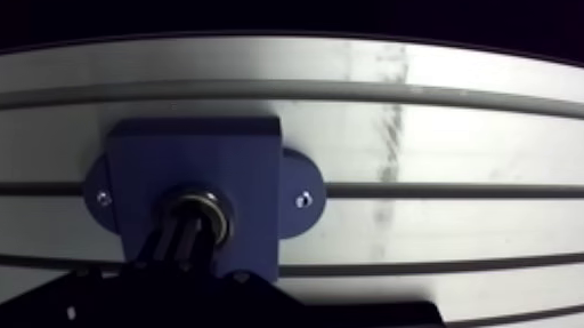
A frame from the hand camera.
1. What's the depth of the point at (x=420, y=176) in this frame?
Approximately 21.5 cm.
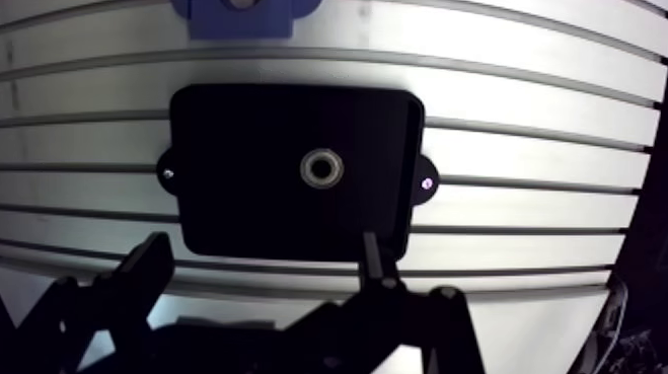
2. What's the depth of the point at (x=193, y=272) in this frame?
Approximately 36.7 cm.
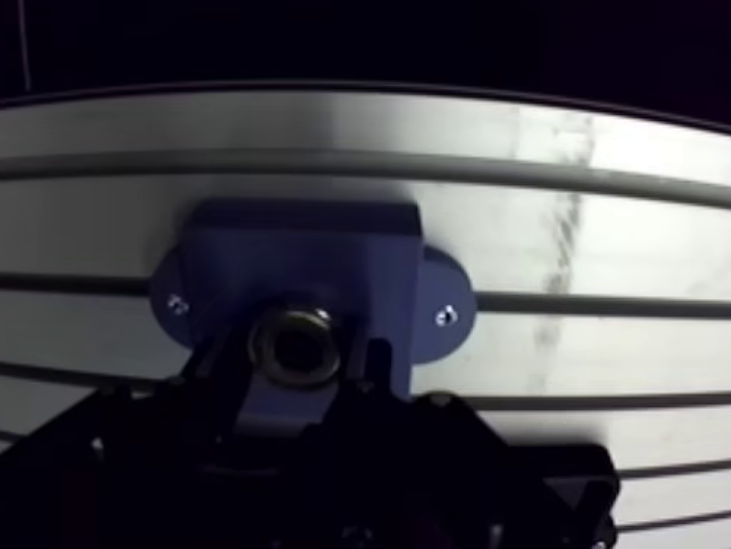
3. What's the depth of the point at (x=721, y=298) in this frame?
Approximately 19.8 cm.
